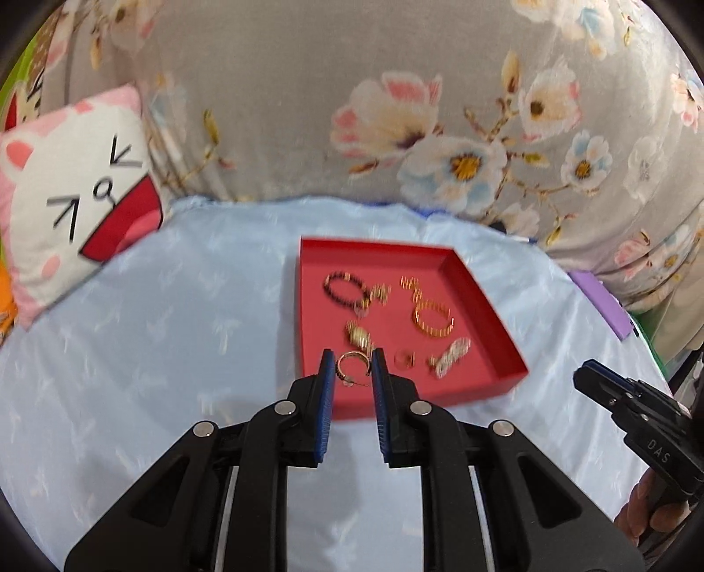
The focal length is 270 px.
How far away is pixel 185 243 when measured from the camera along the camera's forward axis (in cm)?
35.7

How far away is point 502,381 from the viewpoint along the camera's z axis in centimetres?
23.2

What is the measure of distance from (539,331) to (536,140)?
1.206 ft

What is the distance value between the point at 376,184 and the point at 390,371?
0.362 meters

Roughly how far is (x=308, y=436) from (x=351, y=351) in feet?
0.725

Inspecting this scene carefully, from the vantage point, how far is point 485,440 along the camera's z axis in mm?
61

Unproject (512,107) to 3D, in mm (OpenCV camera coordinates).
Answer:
(286, -318, 341)

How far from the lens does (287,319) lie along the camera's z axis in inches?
12.25

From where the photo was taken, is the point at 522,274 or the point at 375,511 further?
the point at 522,274

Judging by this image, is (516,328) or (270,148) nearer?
(516,328)

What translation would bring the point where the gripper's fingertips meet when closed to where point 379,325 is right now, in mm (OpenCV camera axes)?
(33, 14, 199)

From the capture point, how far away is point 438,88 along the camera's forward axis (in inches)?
13.31

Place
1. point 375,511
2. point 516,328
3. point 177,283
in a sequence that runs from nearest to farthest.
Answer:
1. point 375,511
2. point 177,283
3. point 516,328

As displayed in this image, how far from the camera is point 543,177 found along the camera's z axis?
1.466 feet

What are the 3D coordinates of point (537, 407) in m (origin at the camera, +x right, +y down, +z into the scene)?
(0.235, 0.154, 0.258)

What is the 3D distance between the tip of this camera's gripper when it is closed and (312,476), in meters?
0.139

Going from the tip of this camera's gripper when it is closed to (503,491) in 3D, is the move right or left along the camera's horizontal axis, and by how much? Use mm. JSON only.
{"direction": "right", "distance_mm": 35}

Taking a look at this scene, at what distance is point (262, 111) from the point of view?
0.368 meters

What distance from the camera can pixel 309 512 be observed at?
157mm

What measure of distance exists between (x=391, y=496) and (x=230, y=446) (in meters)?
0.188

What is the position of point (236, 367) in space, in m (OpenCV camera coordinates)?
(-0.118, 0.084, 0.251)

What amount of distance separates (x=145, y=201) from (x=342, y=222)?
356mm

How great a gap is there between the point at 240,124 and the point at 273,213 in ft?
0.587

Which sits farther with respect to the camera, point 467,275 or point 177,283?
point 467,275

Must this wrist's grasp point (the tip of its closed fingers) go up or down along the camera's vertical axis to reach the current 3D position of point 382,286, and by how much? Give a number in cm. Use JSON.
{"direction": "up", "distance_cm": 3.3}

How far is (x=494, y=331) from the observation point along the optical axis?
1.014 feet

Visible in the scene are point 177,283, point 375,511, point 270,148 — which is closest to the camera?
point 375,511
